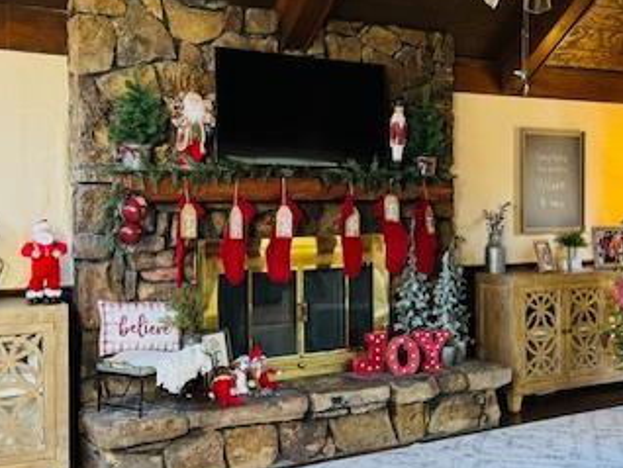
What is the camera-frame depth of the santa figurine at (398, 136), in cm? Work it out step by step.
Edges: (398, 102), (398, 163)
Real span across the line of sight ≈ 39.0 cm
Apparent span = 163 - 102 = 61 px
Focal length ≈ 840 px
Depth = focal length * real span / apparent span = 840 * 39.0 / 61 = 537.0 cm
